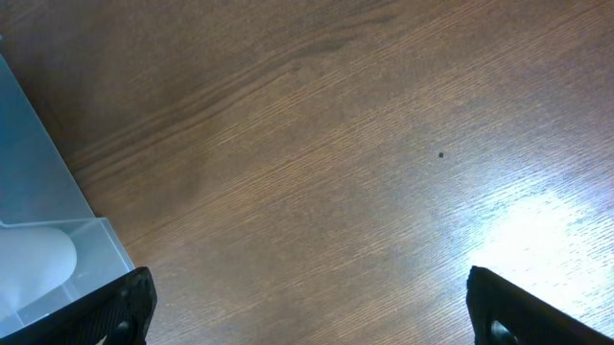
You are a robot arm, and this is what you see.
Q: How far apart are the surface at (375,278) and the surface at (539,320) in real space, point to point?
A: 235 mm.
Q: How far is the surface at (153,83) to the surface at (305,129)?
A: 155 mm.
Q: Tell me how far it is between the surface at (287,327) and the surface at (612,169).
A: 326 mm.
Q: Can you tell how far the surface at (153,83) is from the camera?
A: 300 mm.
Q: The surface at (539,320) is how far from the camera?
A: 65 mm.
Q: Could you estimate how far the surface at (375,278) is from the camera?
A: 289 mm.
